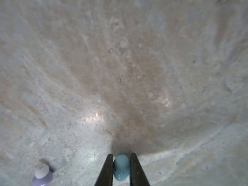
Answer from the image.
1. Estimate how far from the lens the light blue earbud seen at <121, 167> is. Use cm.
7.5
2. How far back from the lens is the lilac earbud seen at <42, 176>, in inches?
3.9
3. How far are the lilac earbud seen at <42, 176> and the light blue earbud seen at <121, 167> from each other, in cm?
9.2
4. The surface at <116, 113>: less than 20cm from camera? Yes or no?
Yes
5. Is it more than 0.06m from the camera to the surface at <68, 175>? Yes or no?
Yes
